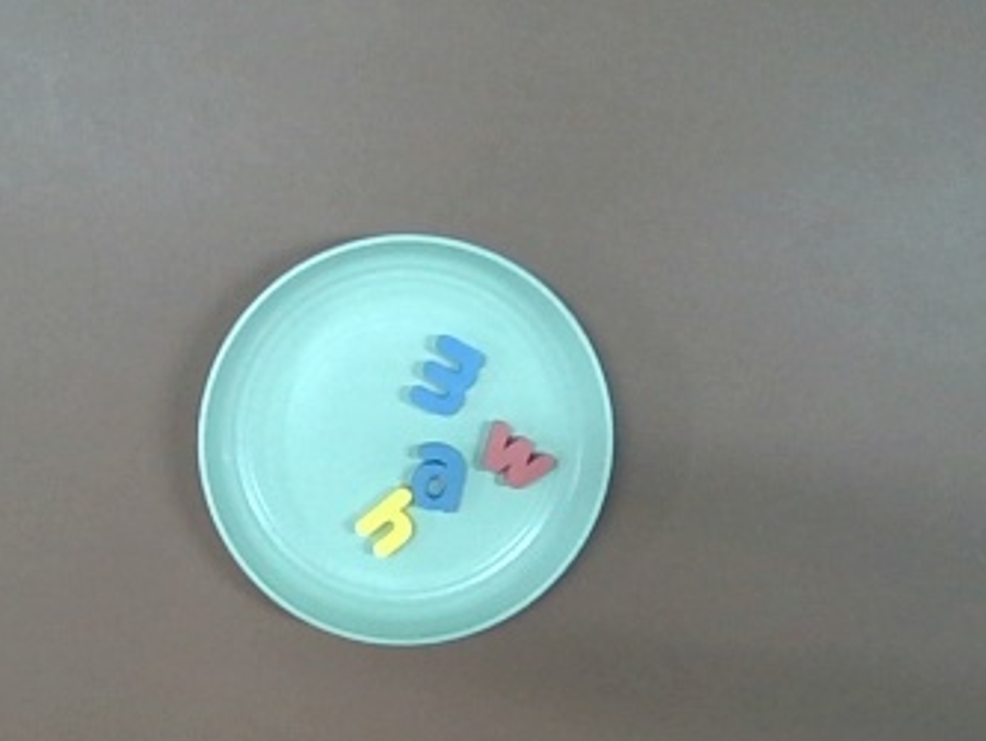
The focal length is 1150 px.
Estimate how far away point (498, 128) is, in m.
0.541
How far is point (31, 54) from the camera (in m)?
0.534
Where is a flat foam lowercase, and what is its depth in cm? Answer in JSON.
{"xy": [445, 490], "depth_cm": 57.4}
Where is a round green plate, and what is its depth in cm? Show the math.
Position in the image: (270, 452)
Opposite edges: (196, 440), (614, 440)
Apparent span = 614 − 196 = 418 px
Real span ≈ 20.0 cm
Depth = focal length × real span ÷ apparent span = 1150 × 20.0 ÷ 418 = 55.0 cm
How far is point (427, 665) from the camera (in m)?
0.605
